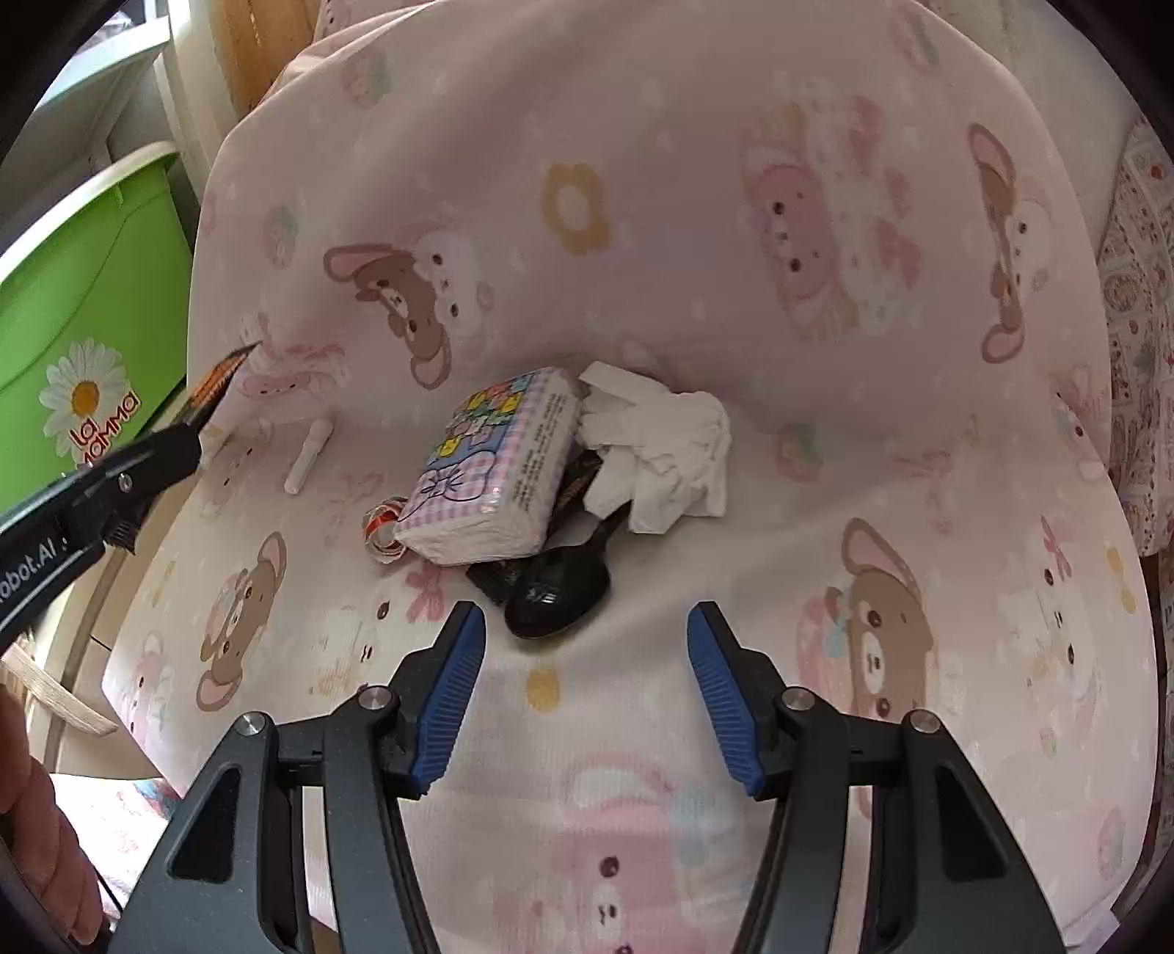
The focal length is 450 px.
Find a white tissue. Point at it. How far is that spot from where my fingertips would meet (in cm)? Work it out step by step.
Where the fingertips would meet: at (590, 619), depth ≈ 12.9 cm
White tissue: at (662, 442), depth ≈ 15.4 cm
Forward = object depth - fingertip depth = 15.4 - 12.9 = 2.5 cm
Right of the fingertips ≈ 2.5 cm
Down from the fingertips ≈ -5.5 cm
Total distance = √(forward² + right² + down²) = √(2.5² + 2.5² + (-5.5)²) = 6.5 cm
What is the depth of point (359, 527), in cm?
18.6
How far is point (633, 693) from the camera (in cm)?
12.4
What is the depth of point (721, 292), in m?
0.147
